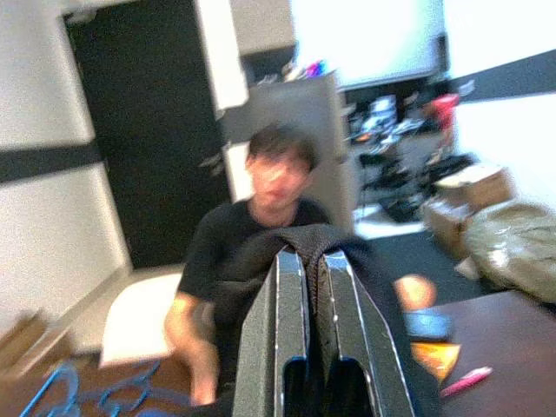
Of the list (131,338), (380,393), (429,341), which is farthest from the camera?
(131,338)

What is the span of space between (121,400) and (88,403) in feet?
0.228

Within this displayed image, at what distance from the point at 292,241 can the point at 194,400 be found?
0.611 meters

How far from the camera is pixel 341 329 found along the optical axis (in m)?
0.069

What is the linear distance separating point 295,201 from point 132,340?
536mm

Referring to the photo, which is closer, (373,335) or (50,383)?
(373,335)

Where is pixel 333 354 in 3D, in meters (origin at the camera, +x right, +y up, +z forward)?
(0.010, -0.028, 0.068)

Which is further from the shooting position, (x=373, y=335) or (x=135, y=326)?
(x=135, y=326)

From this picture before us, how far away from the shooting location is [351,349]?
2.58 inches

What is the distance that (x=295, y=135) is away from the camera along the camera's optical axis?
0.792m

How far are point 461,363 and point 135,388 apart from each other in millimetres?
594

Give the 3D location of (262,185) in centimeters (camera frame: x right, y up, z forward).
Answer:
(-4.0, 5.1, 81.2)

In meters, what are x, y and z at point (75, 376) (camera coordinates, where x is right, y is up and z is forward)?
(-0.446, -0.367, 0.763)

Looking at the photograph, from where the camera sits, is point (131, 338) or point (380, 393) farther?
point (131, 338)

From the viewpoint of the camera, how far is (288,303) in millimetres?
76

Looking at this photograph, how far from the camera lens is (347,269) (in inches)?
3.41

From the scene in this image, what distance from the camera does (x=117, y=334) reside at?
0.872 meters

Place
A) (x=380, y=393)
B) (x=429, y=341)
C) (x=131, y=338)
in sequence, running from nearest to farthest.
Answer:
1. (x=380, y=393)
2. (x=429, y=341)
3. (x=131, y=338)

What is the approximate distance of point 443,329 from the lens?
0.655 meters

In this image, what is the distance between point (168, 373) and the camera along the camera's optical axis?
710mm

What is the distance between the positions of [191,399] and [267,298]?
0.644 meters

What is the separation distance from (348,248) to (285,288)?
3.9cm

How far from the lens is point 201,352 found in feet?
2.287
